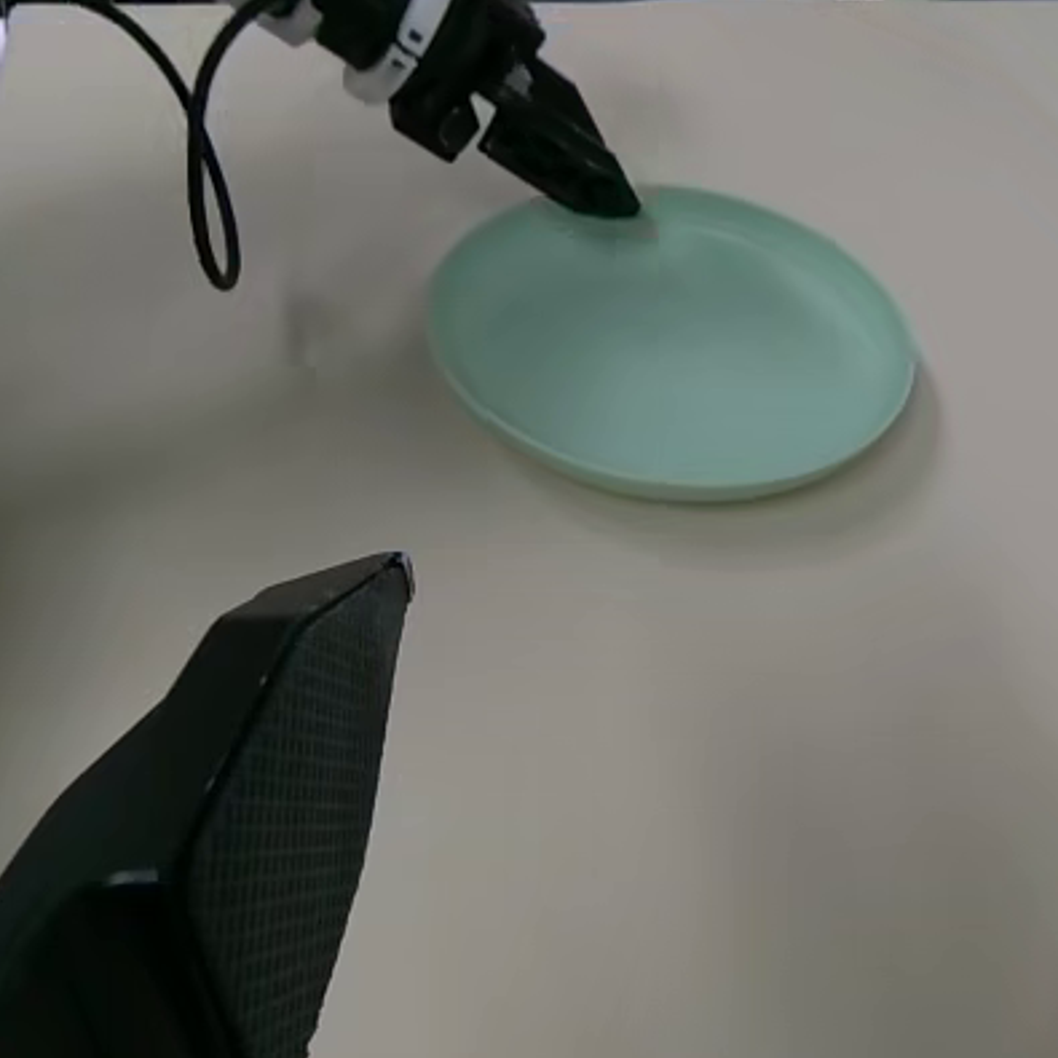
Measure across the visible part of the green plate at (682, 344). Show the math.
Actual size: about 18.4 cm
Endpoints: (432, 344), (912, 344)
Size in the image = 912 - 432 = 480 px
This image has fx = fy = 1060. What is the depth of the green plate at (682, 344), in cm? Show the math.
Depth = focal length * actual size / size in the image = 1060 * 18.4 / 480 = 40.6 cm
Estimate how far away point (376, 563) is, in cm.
9.7
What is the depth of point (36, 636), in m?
0.31
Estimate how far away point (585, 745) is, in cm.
29.3
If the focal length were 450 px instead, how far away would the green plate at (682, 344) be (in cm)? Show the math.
Depth = focal length * actual size / size in the image = 450 * 18.4 / 480 = 17.2 cm
